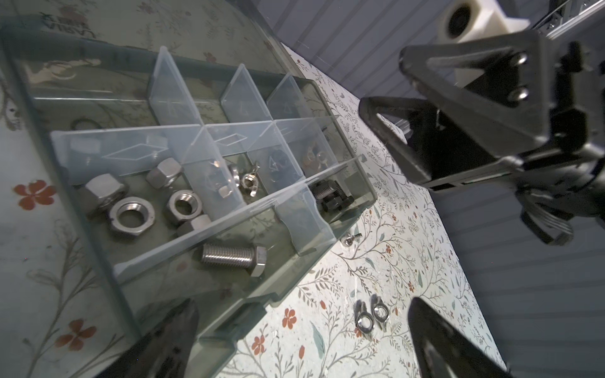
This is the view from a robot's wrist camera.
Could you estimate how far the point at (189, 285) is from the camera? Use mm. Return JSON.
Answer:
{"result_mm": 156}
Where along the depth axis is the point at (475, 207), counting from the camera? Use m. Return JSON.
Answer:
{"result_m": 0.638}
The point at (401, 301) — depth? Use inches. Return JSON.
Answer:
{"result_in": 13.3}
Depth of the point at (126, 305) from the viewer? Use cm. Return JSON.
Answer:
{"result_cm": 9.6}
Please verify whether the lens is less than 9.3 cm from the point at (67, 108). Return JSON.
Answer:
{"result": false}
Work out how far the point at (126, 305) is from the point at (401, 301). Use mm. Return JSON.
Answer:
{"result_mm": 360}
